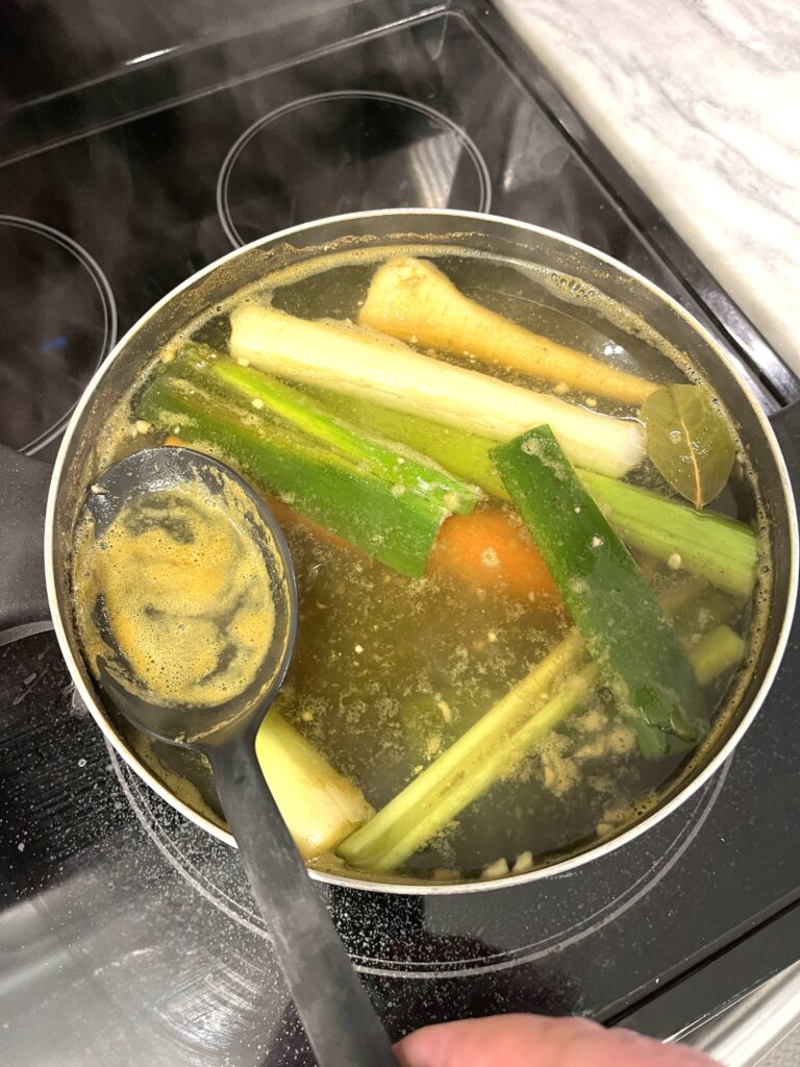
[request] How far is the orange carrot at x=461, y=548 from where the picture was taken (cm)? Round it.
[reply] The orange carrot at x=461, y=548 sits about 38 centimeters away.
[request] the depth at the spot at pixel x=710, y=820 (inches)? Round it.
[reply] Roughly 15 inches from the viewpoint.
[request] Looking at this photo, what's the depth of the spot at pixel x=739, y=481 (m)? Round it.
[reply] That's 0.39 meters.
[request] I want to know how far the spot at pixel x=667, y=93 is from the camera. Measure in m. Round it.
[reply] About 0.51 meters from the camera.
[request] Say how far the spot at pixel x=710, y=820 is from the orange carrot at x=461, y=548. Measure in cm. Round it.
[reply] Looks like 13 centimeters.
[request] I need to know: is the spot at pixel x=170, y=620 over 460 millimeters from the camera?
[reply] no
